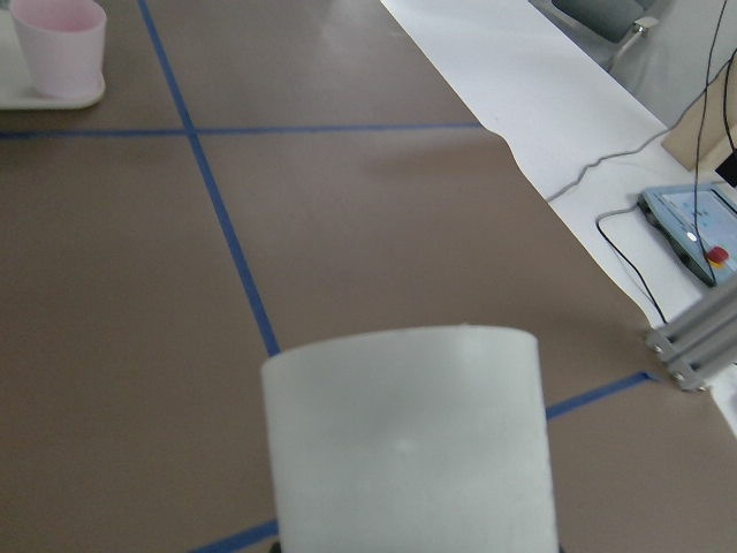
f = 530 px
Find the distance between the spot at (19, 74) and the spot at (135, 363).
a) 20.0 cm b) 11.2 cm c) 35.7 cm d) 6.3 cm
c) 35.7 cm
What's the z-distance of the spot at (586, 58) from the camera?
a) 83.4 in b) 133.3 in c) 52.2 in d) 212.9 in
c) 52.2 in
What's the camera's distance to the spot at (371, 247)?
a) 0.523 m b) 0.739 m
a) 0.523 m
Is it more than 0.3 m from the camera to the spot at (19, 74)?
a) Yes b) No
a) Yes
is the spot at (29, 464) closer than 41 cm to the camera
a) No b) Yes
b) Yes
